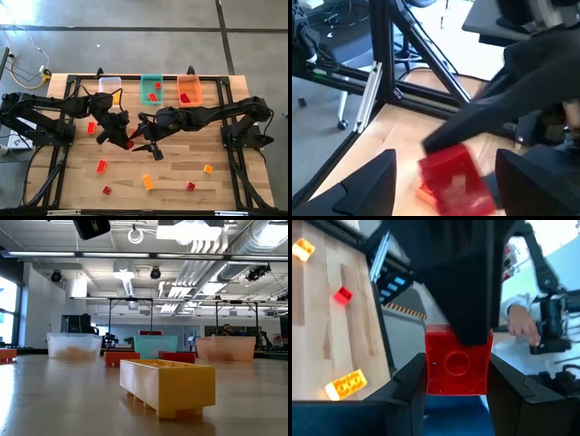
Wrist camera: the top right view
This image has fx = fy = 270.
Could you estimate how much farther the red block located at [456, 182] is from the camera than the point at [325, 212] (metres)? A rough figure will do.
0.05m
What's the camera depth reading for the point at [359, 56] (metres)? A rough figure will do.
1.51m
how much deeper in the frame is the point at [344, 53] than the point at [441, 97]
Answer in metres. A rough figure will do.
0.79m
